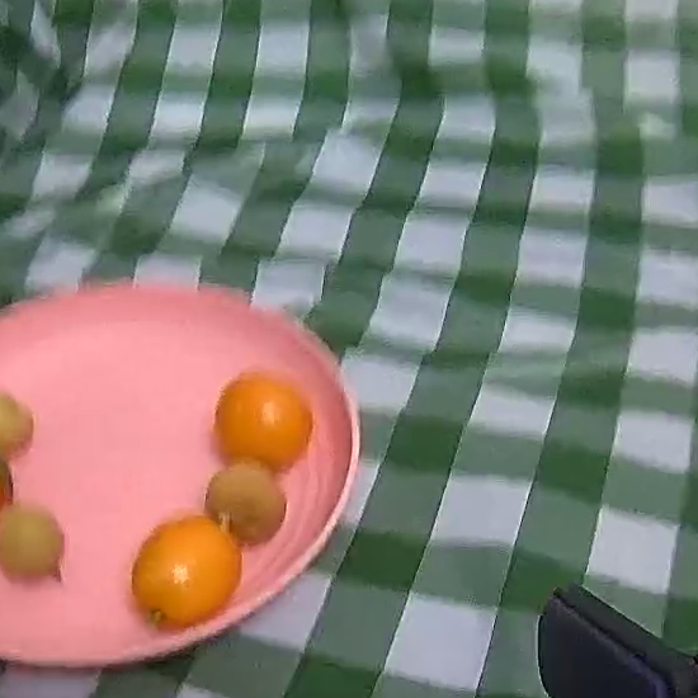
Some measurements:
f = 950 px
Input: I need the width of the small orange at (189, 564). In m, please.
Output: Around 0.039 meters across.
Input: Quick one: the tan fruit at (246, 495) or the pink plate at (119, 375), which is farther out from the camera?
Output: The pink plate is farther.
Input: So how far away from us is the small orange at (189, 564) in this picture in m?
Output: That's 0.308 meters.
